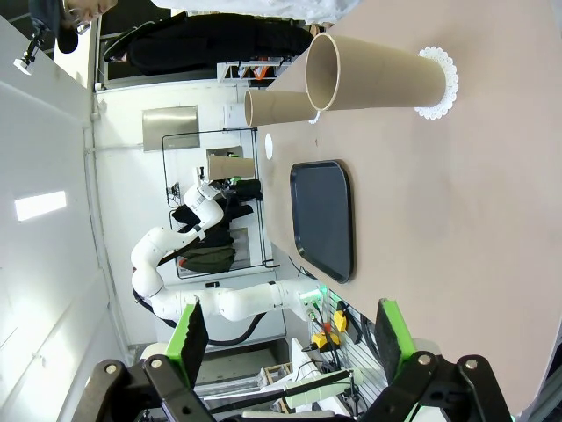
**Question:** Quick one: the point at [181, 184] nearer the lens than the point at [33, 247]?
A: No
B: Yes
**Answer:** A

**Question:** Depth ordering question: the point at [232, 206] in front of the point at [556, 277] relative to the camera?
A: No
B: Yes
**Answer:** A

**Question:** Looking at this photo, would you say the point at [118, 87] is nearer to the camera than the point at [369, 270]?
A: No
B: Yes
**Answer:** A

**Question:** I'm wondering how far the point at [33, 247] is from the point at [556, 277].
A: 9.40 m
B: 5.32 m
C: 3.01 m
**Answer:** C

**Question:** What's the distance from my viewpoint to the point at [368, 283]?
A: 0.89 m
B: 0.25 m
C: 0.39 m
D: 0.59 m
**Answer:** D

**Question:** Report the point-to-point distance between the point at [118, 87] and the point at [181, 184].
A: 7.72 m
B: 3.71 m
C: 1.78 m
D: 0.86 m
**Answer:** C

